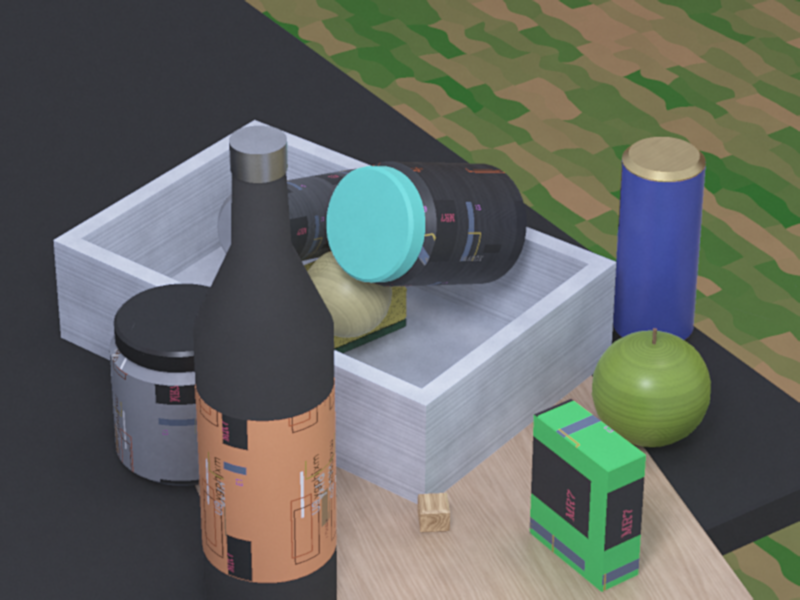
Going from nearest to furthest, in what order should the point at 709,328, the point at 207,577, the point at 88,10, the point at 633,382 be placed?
the point at 207,577 → the point at 633,382 → the point at 88,10 → the point at 709,328

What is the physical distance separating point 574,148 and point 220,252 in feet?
6.610

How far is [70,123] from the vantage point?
2025mm

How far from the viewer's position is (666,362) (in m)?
1.648

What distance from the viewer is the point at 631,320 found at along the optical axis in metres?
1.765

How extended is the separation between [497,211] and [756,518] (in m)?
0.249

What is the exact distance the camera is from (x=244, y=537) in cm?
149.3

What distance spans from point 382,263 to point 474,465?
0.448 ft

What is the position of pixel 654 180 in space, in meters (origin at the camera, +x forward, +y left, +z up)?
(1.702, -0.160, 0.075)

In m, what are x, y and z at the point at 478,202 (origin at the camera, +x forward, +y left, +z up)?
(1.683, -0.049, 0.060)

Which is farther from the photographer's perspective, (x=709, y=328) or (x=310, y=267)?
(x=709, y=328)

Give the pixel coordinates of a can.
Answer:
(658, 237)

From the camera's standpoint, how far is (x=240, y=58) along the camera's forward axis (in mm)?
2113

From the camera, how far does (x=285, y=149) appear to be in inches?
54.93

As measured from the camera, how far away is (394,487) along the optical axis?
64.59 inches

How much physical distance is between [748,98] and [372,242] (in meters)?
2.381

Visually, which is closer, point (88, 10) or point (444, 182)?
point (444, 182)

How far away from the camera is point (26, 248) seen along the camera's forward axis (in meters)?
1.877

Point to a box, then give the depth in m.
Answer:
[587, 494], 1.542 m
